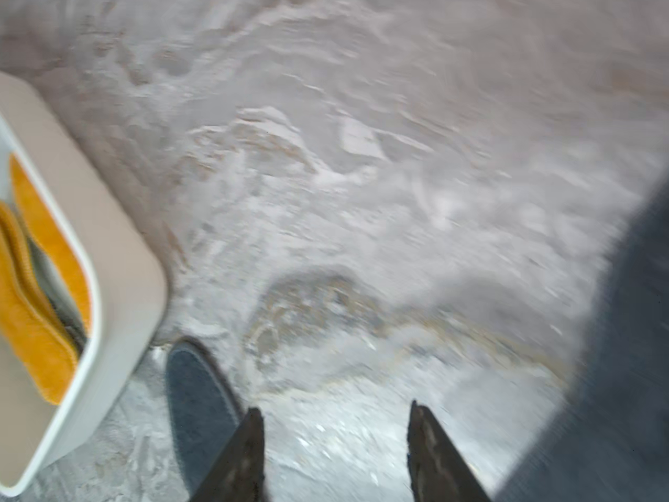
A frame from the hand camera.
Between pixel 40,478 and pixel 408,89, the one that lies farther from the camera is pixel 40,478.
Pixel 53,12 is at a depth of 0.37 m.
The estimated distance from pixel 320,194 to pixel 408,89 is 0.09 m.
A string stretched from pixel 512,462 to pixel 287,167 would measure 0.22 m.
